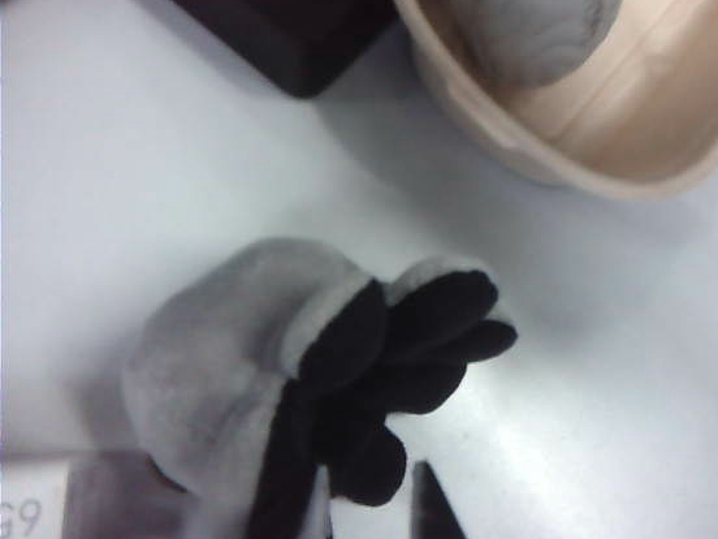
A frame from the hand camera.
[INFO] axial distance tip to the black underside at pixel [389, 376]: 3.5 centimeters
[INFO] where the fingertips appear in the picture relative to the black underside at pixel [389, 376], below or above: below
